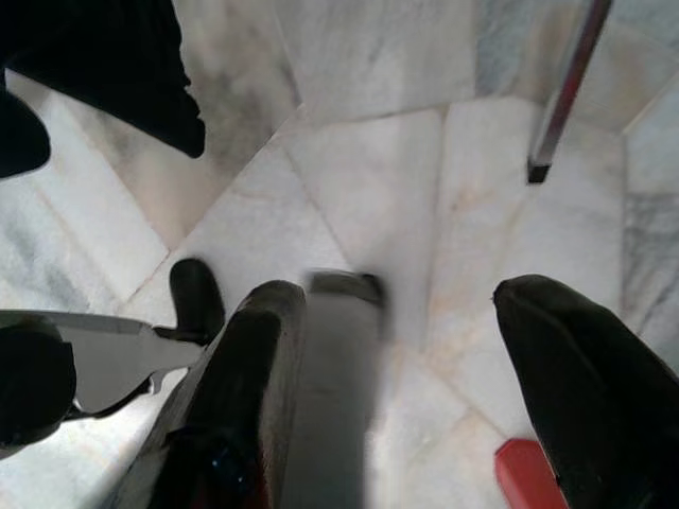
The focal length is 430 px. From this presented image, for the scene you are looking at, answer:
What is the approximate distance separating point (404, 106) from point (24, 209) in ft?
1.991

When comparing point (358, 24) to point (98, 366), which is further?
point (358, 24)

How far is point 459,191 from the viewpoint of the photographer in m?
0.598

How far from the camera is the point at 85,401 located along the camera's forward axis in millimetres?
377

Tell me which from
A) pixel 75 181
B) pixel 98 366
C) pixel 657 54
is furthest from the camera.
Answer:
pixel 75 181

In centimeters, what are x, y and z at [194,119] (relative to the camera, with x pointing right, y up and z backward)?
(-12.4, 10.7, -36.6)

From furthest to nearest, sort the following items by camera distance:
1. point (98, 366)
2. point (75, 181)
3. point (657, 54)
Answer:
1. point (75, 181)
2. point (657, 54)
3. point (98, 366)

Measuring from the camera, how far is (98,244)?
0.660 metres

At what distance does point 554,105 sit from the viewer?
477mm

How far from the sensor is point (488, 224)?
1.959 ft

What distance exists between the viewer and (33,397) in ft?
1.017

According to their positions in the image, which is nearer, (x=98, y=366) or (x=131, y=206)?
(x=98, y=366)

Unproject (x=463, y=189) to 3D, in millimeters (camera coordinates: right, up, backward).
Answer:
(172, 77, -598)

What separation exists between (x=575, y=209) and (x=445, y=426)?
1.181ft

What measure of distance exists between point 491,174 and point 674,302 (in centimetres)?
30.5

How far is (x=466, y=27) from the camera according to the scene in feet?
1.918

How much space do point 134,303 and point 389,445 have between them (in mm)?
446

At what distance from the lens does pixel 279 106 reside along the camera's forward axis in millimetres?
617

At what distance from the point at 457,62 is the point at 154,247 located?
0.516 meters

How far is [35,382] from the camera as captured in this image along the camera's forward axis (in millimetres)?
312

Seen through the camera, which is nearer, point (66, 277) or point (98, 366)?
point (98, 366)

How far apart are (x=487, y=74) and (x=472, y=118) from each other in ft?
0.201

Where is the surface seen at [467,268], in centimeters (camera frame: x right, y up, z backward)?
(17.9, -3.4, -60.4)
